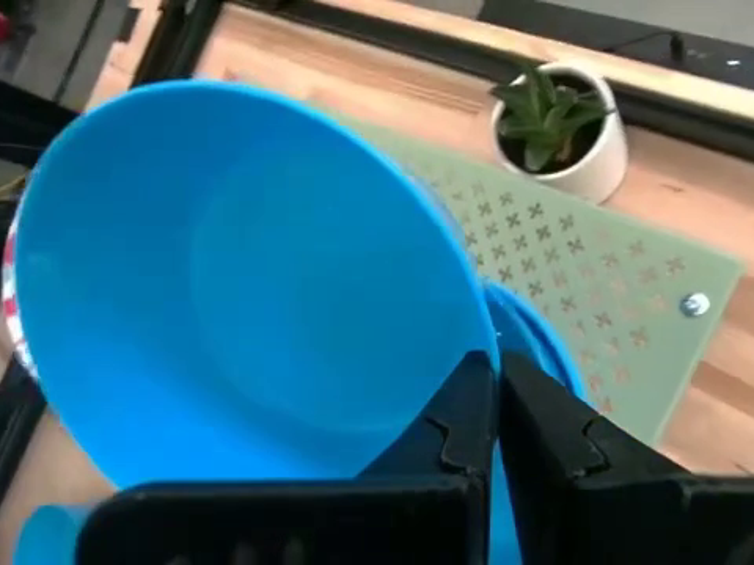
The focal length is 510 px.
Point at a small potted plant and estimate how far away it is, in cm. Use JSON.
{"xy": [556, 123], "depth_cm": 29.7}
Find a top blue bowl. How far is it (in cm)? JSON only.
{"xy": [253, 303], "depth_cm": 15.2}
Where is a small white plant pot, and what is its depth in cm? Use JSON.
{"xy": [591, 179], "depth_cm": 31.6}
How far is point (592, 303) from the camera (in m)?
0.22
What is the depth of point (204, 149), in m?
0.12
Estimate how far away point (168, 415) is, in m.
0.14
